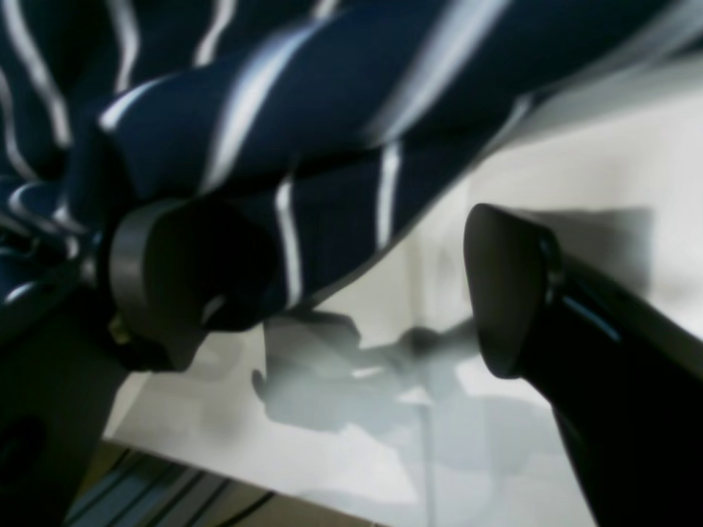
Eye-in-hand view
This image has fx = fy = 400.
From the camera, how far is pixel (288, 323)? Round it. 6 inches.
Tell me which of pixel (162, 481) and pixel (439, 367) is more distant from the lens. Pixel (162, 481).
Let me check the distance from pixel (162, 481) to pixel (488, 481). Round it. 10 inches.
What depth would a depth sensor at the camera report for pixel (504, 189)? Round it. 4 inches.
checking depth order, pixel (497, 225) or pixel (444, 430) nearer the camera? Pixel (497, 225).
